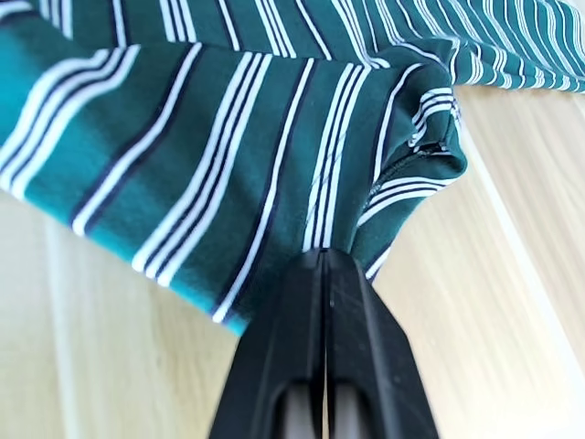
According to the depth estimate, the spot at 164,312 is 9.3 cm from the camera.
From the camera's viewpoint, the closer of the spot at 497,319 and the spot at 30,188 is the spot at 30,188.
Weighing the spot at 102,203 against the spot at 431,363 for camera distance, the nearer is the spot at 102,203.
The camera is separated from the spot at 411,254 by 13.0 cm.
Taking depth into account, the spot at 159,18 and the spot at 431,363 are 18.6 cm apart.
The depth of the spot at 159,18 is 11.1 cm.
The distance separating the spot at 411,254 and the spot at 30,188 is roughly 14.8 cm.
